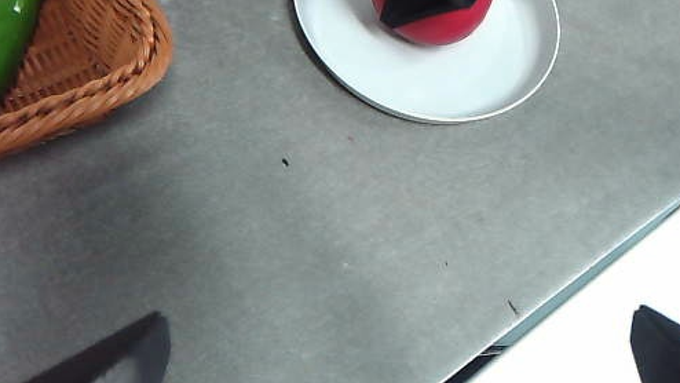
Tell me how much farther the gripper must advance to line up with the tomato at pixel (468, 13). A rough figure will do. 29cm
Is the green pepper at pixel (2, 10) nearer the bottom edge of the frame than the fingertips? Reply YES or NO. NO
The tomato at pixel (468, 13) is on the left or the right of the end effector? right
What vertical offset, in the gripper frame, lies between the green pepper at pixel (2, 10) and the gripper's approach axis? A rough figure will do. up 4cm
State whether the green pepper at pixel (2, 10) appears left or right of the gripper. left
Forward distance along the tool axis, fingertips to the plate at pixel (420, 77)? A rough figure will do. 30cm
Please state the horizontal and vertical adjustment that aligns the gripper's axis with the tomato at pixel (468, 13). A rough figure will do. right 4cm and up 3cm
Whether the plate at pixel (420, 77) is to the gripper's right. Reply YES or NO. YES
